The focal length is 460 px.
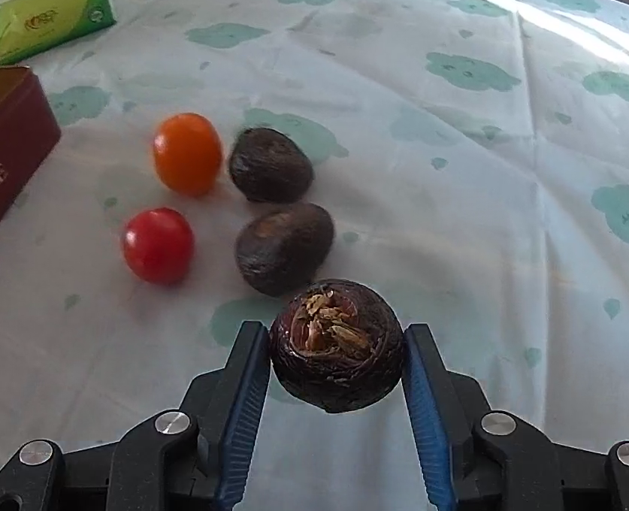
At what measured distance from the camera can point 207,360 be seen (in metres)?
0.168

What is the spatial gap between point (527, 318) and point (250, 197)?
0.425 feet

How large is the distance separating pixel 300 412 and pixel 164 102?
8.29 inches

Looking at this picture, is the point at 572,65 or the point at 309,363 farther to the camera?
the point at 572,65

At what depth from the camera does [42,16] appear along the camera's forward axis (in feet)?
1.036

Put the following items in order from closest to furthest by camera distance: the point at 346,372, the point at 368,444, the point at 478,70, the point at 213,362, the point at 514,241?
the point at 346,372
the point at 368,444
the point at 213,362
the point at 514,241
the point at 478,70

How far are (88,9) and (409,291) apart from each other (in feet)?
1.202

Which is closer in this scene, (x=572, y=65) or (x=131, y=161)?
(x=131, y=161)

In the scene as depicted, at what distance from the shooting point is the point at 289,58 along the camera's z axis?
29.5cm

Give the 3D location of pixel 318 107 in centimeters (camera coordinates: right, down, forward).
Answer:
(0.2, -8.6, 25.9)

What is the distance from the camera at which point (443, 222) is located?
20.4 centimetres

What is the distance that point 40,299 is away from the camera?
0.185 meters

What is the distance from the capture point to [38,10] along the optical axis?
1.021 ft

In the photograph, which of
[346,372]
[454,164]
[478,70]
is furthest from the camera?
[478,70]

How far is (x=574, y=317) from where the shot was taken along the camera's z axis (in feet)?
0.553

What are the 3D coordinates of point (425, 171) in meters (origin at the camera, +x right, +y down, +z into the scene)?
(0.055, -0.041, 0.224)

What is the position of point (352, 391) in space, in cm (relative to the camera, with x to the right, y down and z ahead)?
(0.9, 3.3, 10.9)

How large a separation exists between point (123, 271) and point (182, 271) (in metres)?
0.034

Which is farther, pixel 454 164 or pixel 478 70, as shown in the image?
pixel 478 70

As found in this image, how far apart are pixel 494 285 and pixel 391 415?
0.230 feet

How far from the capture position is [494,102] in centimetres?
25.9

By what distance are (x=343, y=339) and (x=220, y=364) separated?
0.074m

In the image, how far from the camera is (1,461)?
0.455 feet
